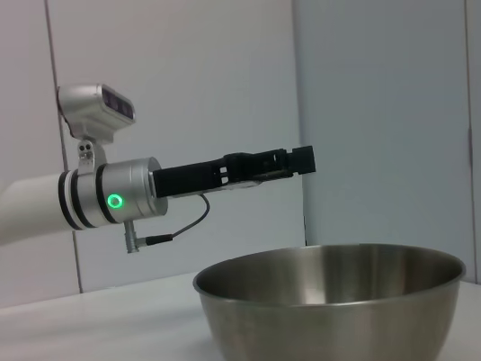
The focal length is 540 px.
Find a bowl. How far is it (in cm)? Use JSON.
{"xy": [328, 319], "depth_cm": 34.9}
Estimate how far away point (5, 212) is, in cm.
50.4
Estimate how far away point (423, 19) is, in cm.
72.4
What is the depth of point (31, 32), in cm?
74.6
